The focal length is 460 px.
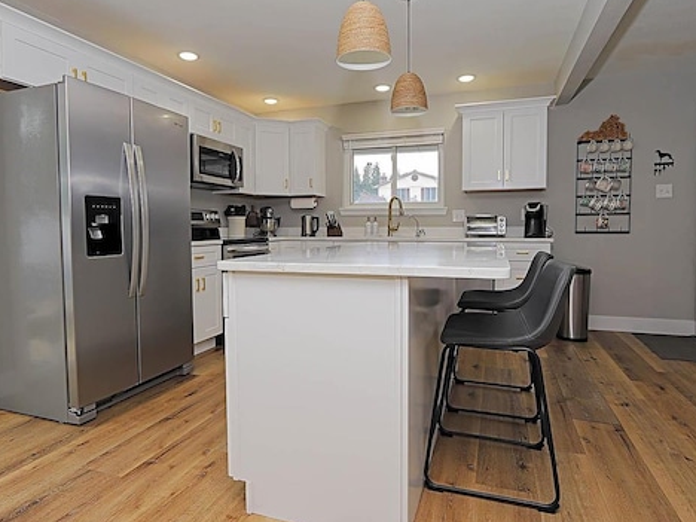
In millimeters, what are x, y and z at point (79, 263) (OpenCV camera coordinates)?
(-1408, 14, 2431)

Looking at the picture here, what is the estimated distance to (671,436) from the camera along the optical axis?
2.29m

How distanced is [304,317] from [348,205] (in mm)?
3898

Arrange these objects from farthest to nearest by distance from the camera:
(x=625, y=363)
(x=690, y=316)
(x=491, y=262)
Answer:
(x=690, y=316) → (x=625, y=363) → (x=491, y=262)

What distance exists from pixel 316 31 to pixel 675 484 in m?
3.37

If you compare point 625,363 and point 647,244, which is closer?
point 625,363

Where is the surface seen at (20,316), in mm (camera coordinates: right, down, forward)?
(-1805, 301, 2557)

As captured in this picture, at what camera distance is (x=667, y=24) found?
10.9 feet

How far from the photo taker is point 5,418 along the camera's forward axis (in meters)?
2.55

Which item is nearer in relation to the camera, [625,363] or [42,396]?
[42,396]

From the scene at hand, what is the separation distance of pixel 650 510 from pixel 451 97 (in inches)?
166

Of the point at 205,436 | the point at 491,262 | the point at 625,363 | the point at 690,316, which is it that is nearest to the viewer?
the point at 491,262

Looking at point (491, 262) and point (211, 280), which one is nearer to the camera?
point (491, 262)

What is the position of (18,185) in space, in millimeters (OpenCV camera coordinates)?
(-1786, -413, 2502)

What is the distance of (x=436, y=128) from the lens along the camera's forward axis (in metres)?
5.02

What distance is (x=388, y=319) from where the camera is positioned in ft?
4.88

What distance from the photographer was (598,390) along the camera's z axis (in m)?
2.95

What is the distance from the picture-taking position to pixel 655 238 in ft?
14.6

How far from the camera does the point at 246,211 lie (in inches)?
207

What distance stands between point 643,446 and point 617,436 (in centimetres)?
12

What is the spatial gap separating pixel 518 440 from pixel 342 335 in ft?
4.19

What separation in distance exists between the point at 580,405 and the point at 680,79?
11.3ft

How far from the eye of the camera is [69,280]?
2407 millimetres
